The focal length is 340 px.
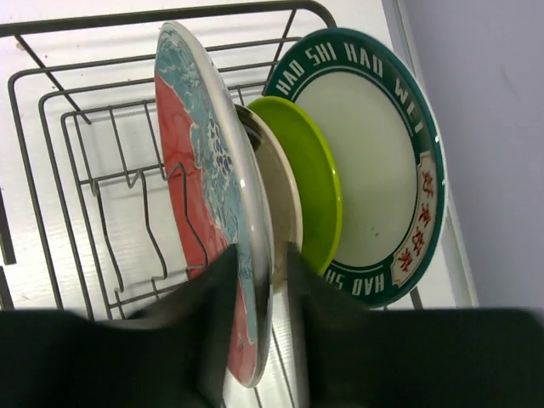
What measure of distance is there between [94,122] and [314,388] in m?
0.325

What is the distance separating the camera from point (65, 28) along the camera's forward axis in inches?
8.51

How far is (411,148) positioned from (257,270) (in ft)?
0.403

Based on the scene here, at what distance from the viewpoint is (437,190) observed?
0.171 metres

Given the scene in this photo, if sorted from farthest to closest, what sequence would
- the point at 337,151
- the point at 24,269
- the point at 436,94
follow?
the point at 436,94, the point at 24,269, the point at 337,151

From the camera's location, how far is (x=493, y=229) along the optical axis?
0.390m

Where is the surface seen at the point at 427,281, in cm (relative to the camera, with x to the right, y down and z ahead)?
(17.8, 8.7, 38.8)

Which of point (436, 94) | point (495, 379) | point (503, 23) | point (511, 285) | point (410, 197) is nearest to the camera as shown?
point (495, 379)

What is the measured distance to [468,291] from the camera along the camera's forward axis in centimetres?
41.6

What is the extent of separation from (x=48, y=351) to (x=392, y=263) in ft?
0.696

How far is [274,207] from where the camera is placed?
0.214m

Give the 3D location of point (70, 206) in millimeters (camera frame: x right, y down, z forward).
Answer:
(-183, 0, 300)

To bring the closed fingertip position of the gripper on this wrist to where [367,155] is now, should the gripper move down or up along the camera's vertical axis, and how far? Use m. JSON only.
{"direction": "up", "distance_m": 0.053}

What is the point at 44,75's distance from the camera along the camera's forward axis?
30.8 cm

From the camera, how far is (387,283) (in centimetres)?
21.8

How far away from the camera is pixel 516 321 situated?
0.109ft

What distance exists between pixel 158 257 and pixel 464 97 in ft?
1.276

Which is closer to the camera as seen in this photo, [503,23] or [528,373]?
[528,373]

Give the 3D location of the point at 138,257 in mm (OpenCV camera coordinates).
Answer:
(-125, 47, 309)

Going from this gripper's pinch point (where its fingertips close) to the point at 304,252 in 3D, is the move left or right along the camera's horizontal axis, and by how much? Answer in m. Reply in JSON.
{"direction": "right", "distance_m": 0.027}

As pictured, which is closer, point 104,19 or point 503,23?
point 104,19

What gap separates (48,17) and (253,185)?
0.332 meters

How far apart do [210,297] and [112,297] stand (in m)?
0.255

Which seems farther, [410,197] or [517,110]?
[517,110]

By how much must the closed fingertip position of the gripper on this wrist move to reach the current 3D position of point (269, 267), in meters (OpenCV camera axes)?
(0.003, 0.003, -0.024)

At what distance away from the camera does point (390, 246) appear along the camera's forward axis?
221 millimetres

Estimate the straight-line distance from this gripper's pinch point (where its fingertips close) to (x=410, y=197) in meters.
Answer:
0.104
